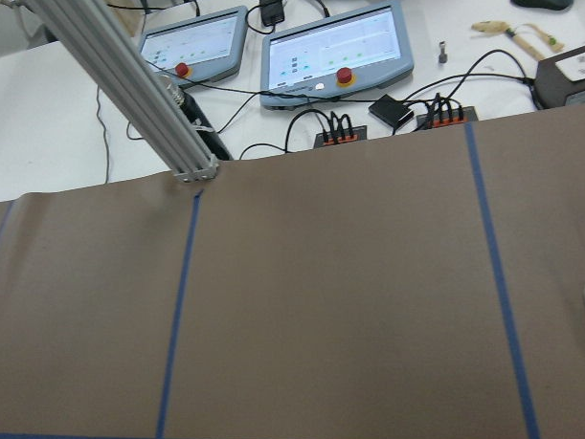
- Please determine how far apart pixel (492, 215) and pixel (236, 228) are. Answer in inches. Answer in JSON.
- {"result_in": 13.2}
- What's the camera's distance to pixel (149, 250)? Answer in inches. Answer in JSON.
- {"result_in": 25.9}
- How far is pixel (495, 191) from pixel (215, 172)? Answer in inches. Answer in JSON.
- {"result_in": 15.6}
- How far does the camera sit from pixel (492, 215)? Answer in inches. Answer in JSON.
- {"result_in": 20.6}
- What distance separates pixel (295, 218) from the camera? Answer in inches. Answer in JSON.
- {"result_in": 23.9}
